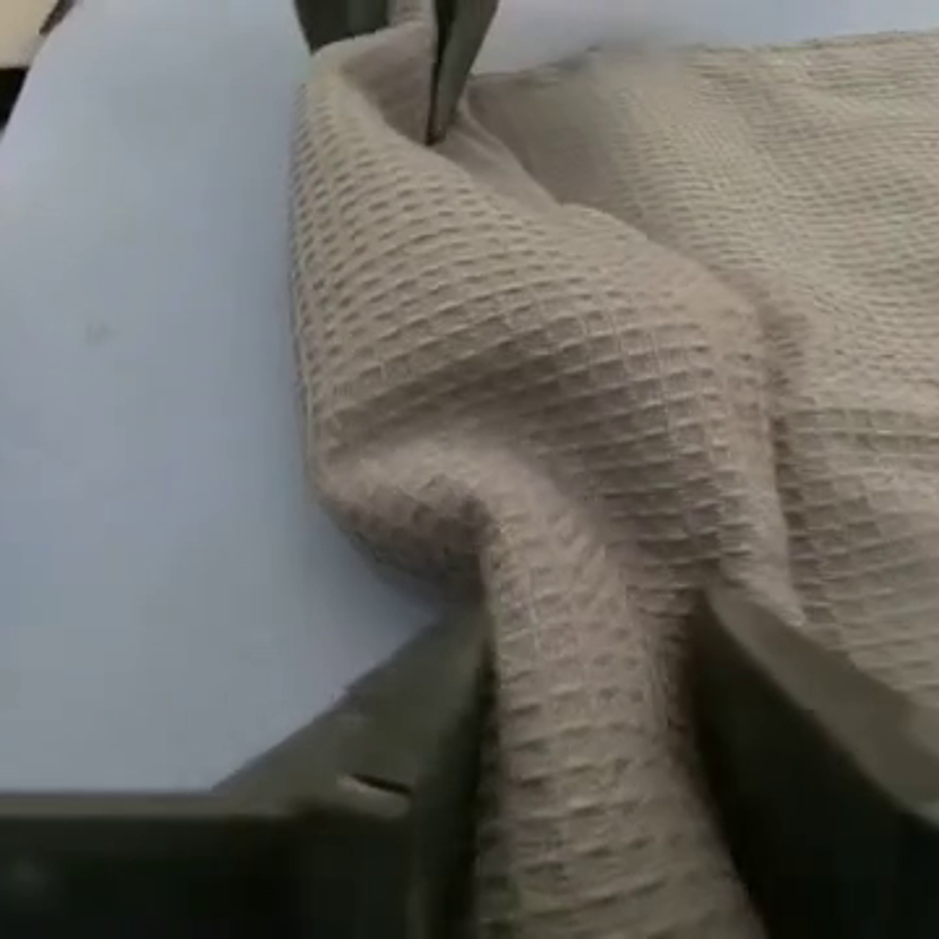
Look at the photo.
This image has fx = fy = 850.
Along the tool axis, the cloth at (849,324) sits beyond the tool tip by 1.8 inches.
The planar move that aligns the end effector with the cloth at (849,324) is 1.7 inches to the right and 1.2 inches up.
